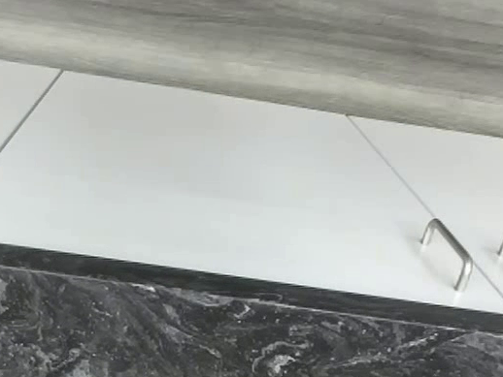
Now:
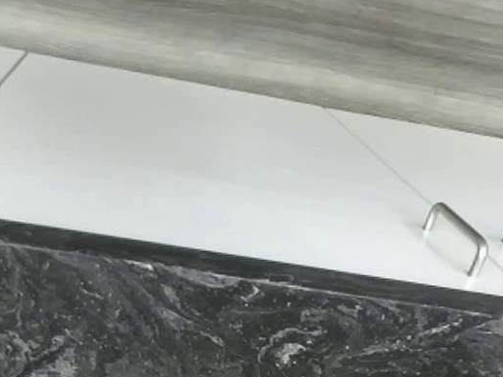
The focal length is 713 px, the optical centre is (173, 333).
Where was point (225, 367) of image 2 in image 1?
[223, 376]
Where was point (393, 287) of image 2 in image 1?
[376, 304]
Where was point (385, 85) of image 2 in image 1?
[409, 91]
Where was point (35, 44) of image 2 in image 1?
[71, 60]
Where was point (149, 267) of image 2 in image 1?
[151, 289]
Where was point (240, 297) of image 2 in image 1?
[233, 314]
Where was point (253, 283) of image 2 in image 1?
[245, 302]
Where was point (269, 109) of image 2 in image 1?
[291, 120]
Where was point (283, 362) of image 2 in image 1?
[274, 372]
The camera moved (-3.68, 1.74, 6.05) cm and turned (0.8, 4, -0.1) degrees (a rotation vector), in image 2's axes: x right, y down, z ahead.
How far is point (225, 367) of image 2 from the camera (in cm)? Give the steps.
Match in image 1: (223, 376)
Lens distortion: small
With the camera's turn undone = (223, 376) rotated by (-0.8, -4, 0.1) degrees = (173, 386)
Parallax in x = 173 − 225 = -52 px
Pixels from centre = 173 − 173 = 0 px
Depth = (focal length × move right − pixels from centre × move ahead) ÷ parallax = (713 × (-3.68) − 0 × 6.05) ÷ (-52) = (-2623.84 − 0) ÷ (-52) = -2623.84 ÷ (-52) = 50.5 cm
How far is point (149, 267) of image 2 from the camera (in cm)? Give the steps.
Match in image 1: (151, 289)
Lens distortion: small
With the camera's turn undone = (151, 289) rotated by (-0.8, -4, 0.1) degrees = (101, 299)
Parallax in x = 101 − 149 = -48 px
Pixels from centre = 101 − 173 = -72 px
Depth = (focal length × move right − pixels from centre × move ahead) ÷ parallax = (713 × (-3.68) − (-72) × 6.05) ÷ (-48) = (-2623.84 − (-435.6)) ÷ (-48) = -2188.24 ÷ (-48) = 45.6 cm
